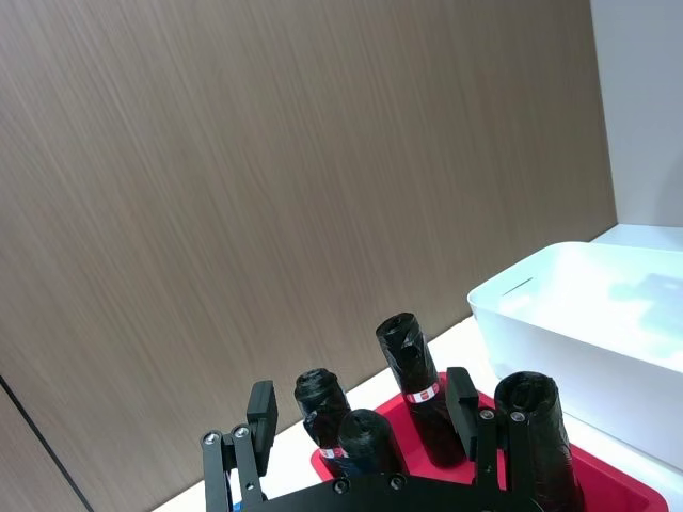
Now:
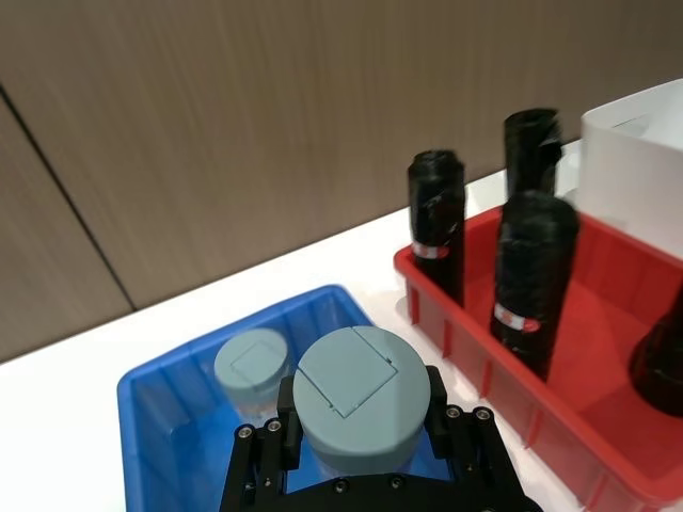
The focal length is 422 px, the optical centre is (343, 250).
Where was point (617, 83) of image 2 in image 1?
[523, 243]
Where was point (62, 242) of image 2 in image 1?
[38, 484]
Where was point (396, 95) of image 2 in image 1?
[319, 301]
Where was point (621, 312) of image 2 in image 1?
hidden
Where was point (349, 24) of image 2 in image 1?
[266, 262]
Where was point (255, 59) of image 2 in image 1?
[194, 304]
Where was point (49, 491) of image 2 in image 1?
out of view
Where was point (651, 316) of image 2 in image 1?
hidden
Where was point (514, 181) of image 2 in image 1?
[397, 375]
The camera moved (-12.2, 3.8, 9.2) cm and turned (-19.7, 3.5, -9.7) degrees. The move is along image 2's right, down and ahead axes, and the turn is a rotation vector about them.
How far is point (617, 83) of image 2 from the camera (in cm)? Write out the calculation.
Match in image 1: (523, 243)
Lens distortion: small
Corrected for the turn = (523, 243) rotated by (19.7, -3.5, 9.7) degrees = (513, 124)
Parallax in x = 513 - 617 = -104 px
Pixels from centre = 513 - 343 = 170 px
Depth = (focal length * move right - pixels from centre * move ahead) / parallax = (422 * (-12.2) - 170 * 9.2) / (-104) = (-5148.4 - 1564) / (-104) = -6712.4 / (-104) = 64.5 cm
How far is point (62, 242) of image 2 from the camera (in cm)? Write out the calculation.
Match in image 1: (38, 484)
Lens distortion: small
Corrected for the turn = (38, 484) rotated by (19.7, -3.5, 9.7) degrees = (9, 275)
Parallax in x = 9 - 62 = -53 px
Pixels from centre = 9 - 343 = -334 px
Depth = (focal length * move right - pixels from centre * move ahead) / parallax = (422 * (-12.2) - (-334) * 9.2) / (-53) = (-5148.4 - (-3072.8)) / (-53) = -2075.6 / (-53) = 39.2 cm
